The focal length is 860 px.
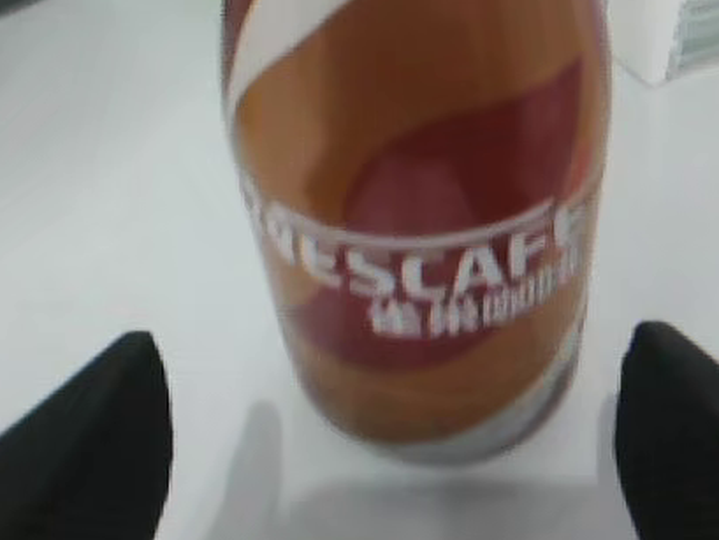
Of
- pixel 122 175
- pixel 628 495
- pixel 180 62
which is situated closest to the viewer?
pixel 628 495

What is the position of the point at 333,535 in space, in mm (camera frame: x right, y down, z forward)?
(-4, 40, 134)

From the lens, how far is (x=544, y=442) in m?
0.140

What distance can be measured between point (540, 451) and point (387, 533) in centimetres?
2.7

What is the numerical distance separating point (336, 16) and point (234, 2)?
1.6 centimetres

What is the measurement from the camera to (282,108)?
10.0 centimetres

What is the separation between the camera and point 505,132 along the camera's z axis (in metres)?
0.097

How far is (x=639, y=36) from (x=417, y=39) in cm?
12.5

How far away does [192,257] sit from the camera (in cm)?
17.7

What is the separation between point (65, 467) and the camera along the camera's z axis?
0.092m

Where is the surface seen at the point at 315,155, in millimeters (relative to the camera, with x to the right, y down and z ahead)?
(-5, -13, 101)

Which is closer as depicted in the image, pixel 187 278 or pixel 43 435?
pixel 43 435

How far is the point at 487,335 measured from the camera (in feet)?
0.387

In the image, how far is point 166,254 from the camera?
17.9cm

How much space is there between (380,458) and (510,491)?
0.84 inches

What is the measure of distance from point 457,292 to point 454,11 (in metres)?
0.038

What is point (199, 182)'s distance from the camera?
0.194 m

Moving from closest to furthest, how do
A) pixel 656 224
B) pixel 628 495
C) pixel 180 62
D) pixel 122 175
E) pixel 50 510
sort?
pixel 50 510
pixel 628 495
pixel 656 224
pixel 122 175
pixel 180 62

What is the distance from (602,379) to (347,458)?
0.045 m

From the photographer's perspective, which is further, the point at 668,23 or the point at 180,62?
the point at 180,62

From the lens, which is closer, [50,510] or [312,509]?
[50,510]

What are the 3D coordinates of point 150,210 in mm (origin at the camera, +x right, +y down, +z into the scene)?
(-45, -13, 190)

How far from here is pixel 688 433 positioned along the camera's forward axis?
9.6 cm
